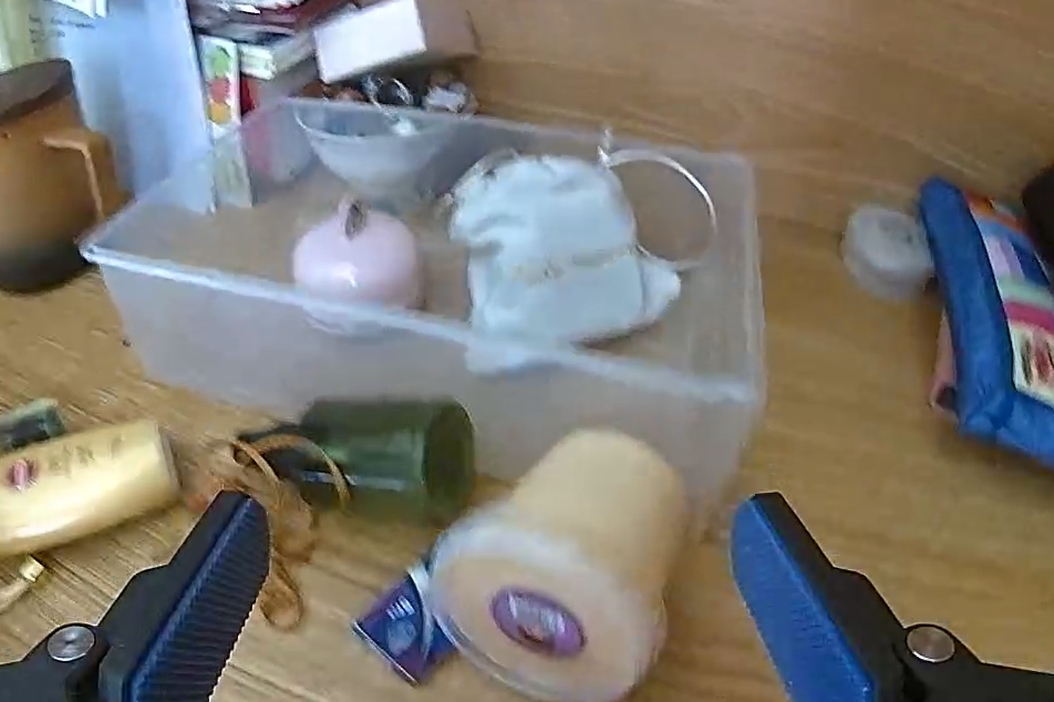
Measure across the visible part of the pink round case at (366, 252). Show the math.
True size ≈ 5.9 cm
Edges: (294, 247), (420, 257)
Size in the image = √((420 − 294)² + (257 − 247)²) = 126 px
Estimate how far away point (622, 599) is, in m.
0.155
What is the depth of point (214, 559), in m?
0.086
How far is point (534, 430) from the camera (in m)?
0.233
